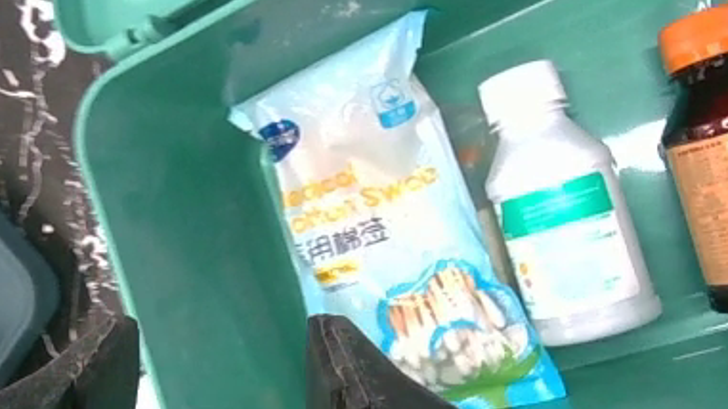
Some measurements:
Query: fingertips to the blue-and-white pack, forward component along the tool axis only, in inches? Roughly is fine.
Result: 4
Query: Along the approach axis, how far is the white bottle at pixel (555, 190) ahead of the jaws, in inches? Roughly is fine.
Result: 4
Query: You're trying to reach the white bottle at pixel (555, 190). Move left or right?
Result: right
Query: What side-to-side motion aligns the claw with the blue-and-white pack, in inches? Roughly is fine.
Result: right 2
